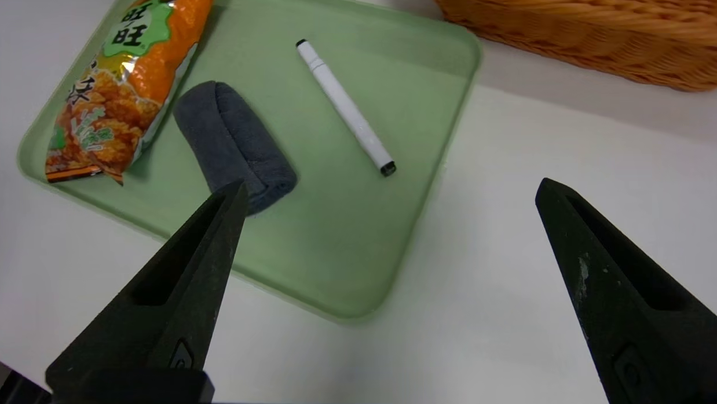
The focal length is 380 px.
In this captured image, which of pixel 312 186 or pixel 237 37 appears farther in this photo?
pixel 237 37

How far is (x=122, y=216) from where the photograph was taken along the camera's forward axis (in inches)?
12.90

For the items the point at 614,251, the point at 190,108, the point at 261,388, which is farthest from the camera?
the point at 190,108

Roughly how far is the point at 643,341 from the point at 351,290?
22.4cm

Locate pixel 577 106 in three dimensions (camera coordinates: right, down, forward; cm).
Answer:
(17.6, -7.7, 30.1)

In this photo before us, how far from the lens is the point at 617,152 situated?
0.285 meters

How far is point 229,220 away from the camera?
0.329ft

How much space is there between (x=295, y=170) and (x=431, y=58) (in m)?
0.152

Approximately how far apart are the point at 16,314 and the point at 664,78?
1.826ft

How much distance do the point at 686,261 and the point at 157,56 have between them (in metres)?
0.438

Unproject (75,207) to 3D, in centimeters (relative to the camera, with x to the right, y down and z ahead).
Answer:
(-25.9, 0.5, 34.0)

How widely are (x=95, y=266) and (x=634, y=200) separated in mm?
434

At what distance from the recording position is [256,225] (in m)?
0.307

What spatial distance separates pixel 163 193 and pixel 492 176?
278mm

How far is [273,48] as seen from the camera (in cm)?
35.7

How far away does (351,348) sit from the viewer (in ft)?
0.886

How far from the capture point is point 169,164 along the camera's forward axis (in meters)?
0.337

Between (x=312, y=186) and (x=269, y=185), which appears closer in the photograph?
(x=269, y=185)

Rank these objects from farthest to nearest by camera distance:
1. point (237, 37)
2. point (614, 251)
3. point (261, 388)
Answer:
1. point (237, 37)
2. point (261, 388)
3. point (614, 251)

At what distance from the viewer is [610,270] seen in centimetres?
7.9

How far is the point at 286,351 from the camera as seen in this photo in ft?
0.906

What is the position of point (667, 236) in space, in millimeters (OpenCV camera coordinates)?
(218, 25, 262)
